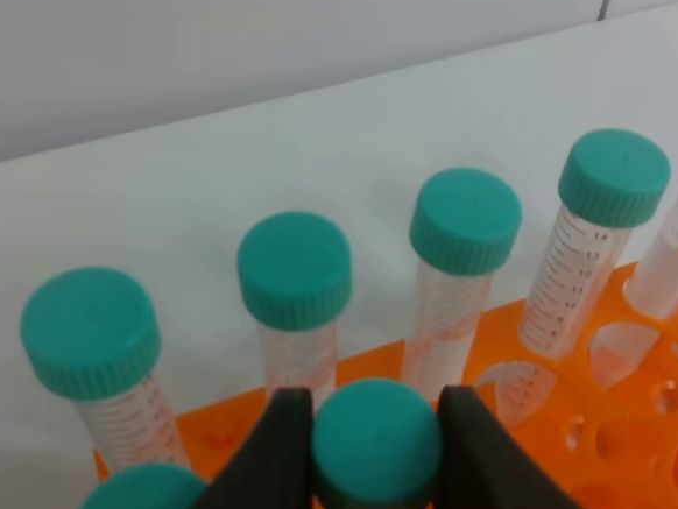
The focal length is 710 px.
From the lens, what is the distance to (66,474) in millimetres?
255

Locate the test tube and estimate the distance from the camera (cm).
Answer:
[375, 453], 10.1 cm

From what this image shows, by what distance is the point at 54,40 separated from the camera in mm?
352

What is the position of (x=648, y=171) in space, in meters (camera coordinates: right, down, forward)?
(0.072, -0.019, 0.167)

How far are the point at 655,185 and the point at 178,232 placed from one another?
8.96 inches

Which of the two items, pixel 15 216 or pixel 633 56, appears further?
pixel 633 56

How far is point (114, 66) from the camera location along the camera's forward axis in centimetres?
37.5

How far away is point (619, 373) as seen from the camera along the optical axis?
24.6 centimetres

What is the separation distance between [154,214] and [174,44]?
0.099 m

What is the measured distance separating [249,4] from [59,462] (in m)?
0.245

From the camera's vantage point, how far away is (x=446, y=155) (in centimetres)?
37.6

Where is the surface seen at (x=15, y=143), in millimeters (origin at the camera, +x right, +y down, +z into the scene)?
(-172, -59, 384)

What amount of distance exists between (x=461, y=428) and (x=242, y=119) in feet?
1.054

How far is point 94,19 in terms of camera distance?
35.3 centimetres

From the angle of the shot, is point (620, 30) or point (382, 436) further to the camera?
point (620, 30)

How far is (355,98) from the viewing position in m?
0.410

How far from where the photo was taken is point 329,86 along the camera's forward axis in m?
0.418

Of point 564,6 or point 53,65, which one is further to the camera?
point 564,6
